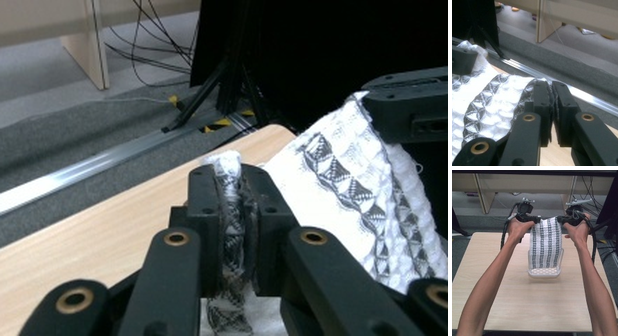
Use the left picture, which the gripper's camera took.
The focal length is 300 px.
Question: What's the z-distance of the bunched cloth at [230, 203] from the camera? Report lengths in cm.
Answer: 9.5 cm.

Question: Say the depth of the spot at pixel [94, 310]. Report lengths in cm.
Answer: 5.2 cm.

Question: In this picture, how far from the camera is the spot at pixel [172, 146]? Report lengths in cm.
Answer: 137.9 cm.

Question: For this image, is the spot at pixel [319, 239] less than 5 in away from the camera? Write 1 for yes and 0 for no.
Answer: 1

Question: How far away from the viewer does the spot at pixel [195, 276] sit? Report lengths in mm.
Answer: 58 mm.

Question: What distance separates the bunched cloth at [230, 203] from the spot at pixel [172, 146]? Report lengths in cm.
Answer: 131.1 cm.

